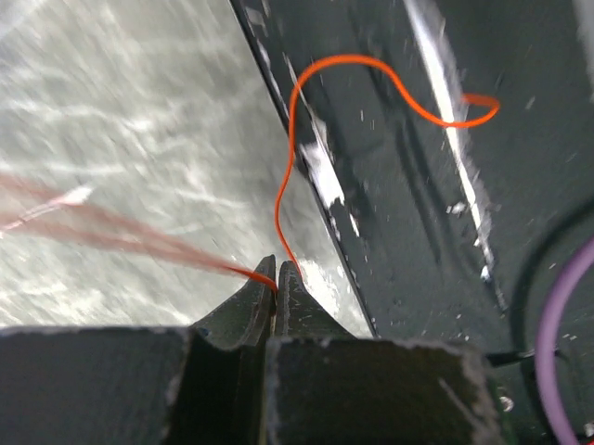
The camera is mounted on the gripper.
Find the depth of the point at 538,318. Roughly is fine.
17 cm
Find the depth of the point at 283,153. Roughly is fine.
17 cm
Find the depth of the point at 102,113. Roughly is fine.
17 cm
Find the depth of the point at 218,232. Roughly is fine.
18 cm
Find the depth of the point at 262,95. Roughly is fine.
16 cm
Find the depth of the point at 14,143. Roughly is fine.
18 cm
